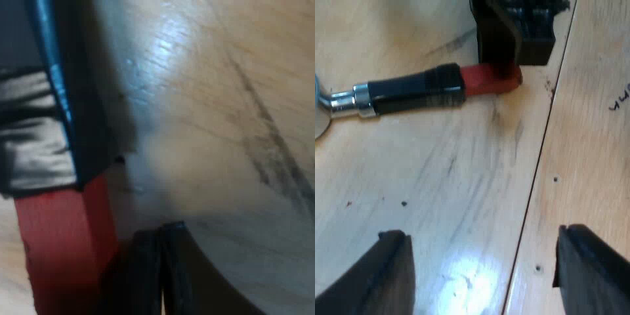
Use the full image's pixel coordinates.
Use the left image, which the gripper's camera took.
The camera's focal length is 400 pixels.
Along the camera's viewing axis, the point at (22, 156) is 9.0cm out.
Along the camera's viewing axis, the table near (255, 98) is 10.1cm out.
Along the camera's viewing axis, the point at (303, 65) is 9.7cm out.
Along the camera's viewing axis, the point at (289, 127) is 10.2cm out.
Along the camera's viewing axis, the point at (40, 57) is 8.3cm out.
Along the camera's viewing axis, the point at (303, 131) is 10.2cm out.
